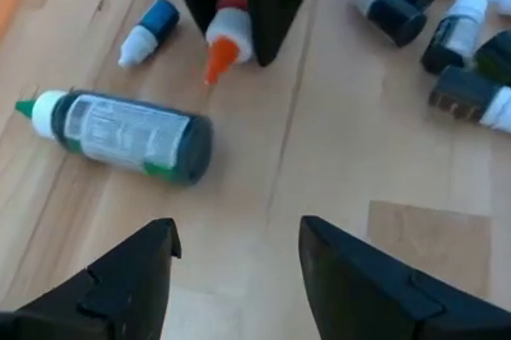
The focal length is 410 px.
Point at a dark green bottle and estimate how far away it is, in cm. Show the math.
Location: (129, 135)
Edge pixels: (106, 162), (121, 99)
Size in pixels = sqrt((121 - 106)**2 + (162 - 99)**2) = 65 px
Real size ~ 3.2 cm
Distance = focal length * real size / size in pixels = 410 * 3.2 / 65 = 20.2 cm
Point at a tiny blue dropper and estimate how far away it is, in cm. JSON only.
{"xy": [149, 31], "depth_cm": 24.4}
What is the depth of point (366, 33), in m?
0.22
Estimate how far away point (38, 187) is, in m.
0.23
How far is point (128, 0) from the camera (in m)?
0.29
